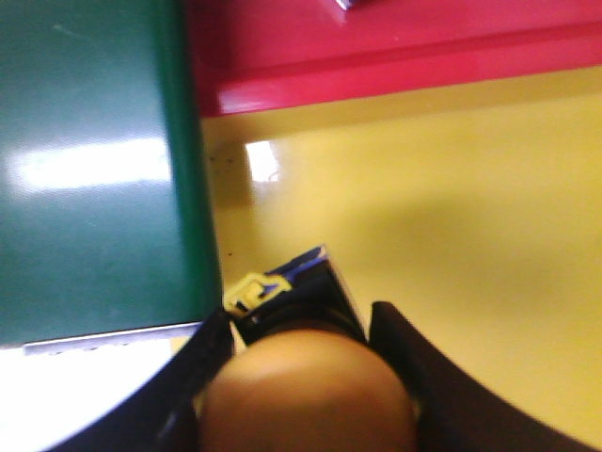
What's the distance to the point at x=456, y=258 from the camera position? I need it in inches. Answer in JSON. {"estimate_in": 9.7}
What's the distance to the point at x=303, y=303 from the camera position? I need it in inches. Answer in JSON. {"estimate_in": 4.8}
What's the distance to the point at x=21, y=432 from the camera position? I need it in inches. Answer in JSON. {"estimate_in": 10.6}
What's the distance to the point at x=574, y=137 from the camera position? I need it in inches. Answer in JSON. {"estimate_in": 9.3}
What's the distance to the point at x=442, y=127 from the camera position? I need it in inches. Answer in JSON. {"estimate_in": 9.4}
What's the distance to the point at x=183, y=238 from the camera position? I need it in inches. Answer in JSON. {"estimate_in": 7.0}
